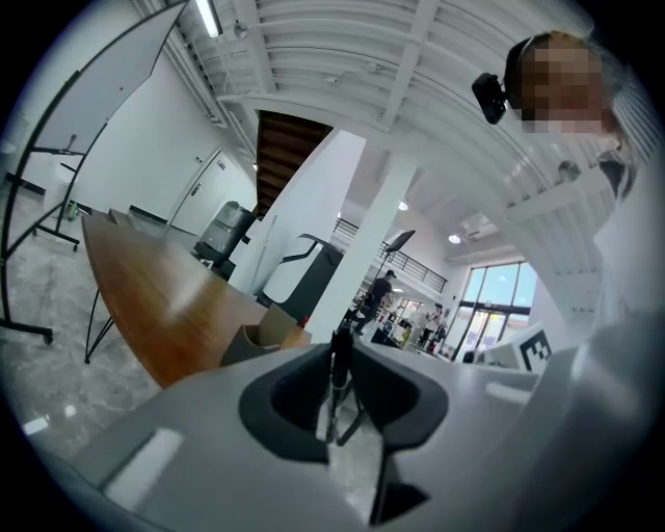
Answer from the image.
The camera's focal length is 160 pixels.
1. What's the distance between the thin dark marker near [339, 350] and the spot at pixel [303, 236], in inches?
~65.1 in
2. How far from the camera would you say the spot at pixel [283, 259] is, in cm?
~163.2 cm
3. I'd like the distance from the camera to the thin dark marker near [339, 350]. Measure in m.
~0.101 m
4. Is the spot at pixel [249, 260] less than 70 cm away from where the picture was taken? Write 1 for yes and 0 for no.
0
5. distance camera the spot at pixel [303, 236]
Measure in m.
~1.673 m
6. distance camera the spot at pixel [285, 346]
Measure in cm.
~48.8 cm
